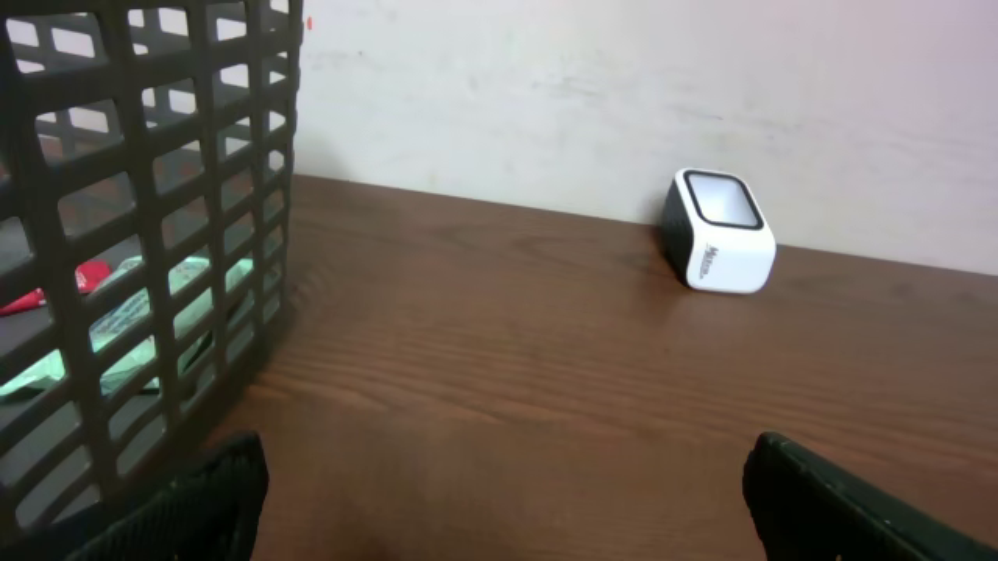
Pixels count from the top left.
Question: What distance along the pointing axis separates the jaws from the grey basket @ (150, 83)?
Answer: About 8.4cm, forward only.

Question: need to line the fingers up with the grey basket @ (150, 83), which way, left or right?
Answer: The grey basket @ (150, 83)? left.

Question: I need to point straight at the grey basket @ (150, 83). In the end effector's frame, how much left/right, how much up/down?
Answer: The gripper should go 10.1cm left and 6.0cm up.

